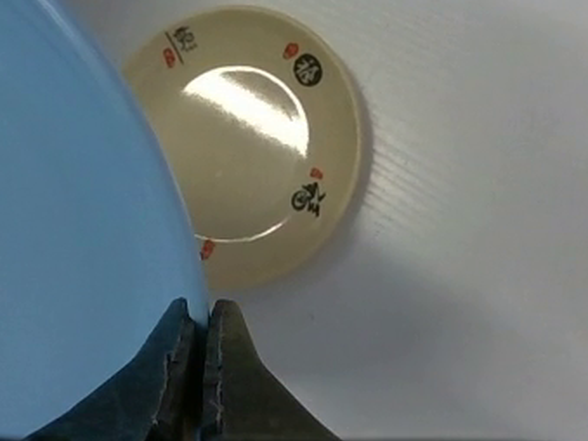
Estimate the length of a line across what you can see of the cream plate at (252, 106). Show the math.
True span ≈ 14.3 cm
Edges: (211, 11), (309, 256)
Apparent span = √((309 − 211)² + (256 − 11)²) = 264 px
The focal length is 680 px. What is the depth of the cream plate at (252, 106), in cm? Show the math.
Distance = focal length × true span ÷ apparent span = 680 × 14.3 ÷ 264 = 36.8 cm
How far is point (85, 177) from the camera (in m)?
0.151
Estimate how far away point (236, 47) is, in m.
0.371
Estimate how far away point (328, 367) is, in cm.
35.1
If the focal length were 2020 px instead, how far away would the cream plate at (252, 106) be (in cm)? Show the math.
Distance = focal length × true span ÷ apparent span = 2020 × 14.3 ÷ 264 = 109.4 cm
